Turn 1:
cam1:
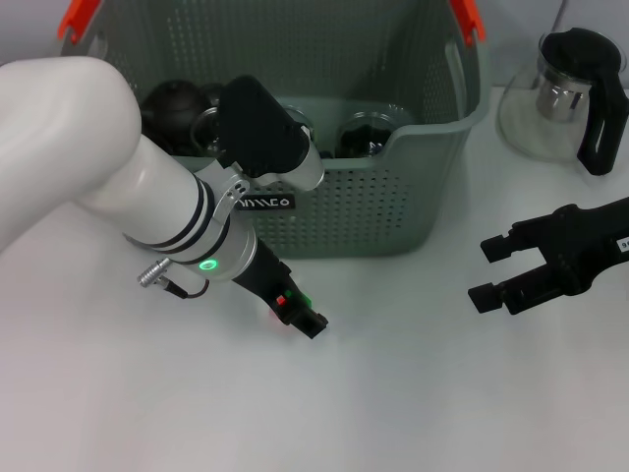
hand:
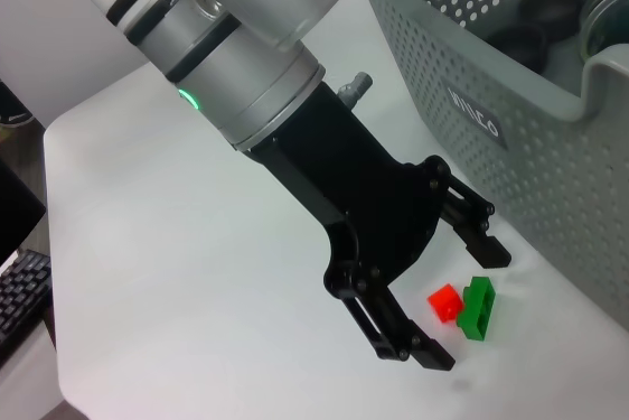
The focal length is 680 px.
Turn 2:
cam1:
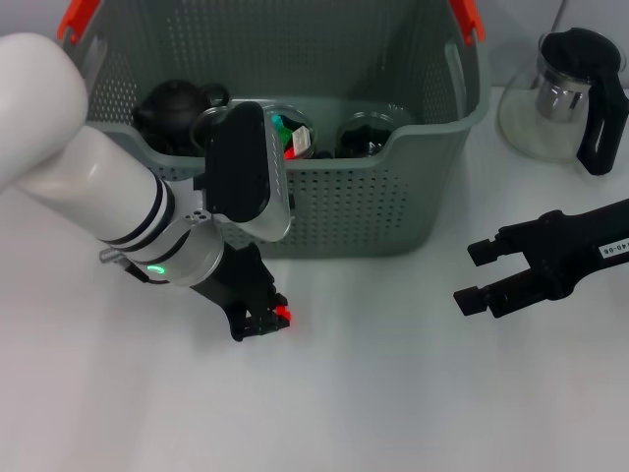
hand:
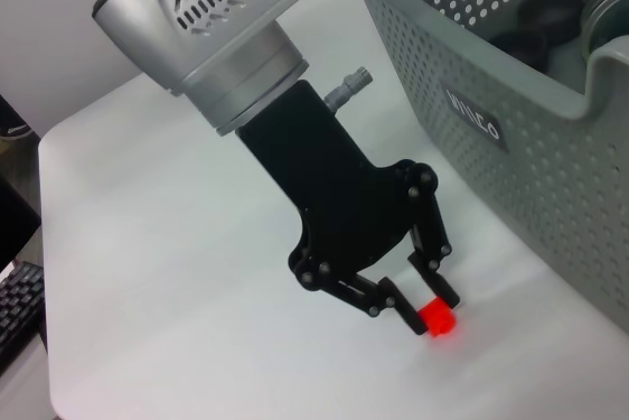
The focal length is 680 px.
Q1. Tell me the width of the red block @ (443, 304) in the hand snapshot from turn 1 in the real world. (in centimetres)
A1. 1.7

